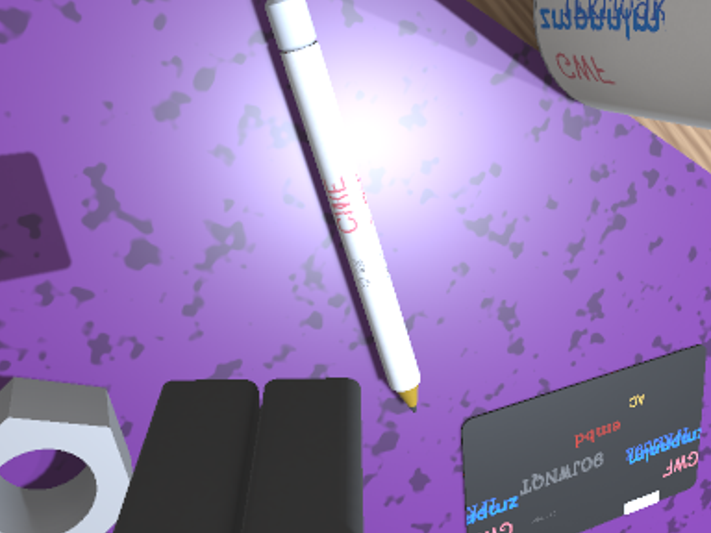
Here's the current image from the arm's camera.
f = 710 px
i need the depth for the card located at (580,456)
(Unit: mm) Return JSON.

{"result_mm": 217}

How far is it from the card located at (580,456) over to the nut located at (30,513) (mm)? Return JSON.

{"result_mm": 151}

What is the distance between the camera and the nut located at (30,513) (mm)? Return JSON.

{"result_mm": 151}

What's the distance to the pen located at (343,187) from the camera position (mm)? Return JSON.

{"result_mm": 154}

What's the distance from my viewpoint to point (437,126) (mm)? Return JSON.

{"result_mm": 166}

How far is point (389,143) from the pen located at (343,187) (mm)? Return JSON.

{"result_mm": 18}

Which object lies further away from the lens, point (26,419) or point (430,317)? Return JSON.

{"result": "point (430,317)"}

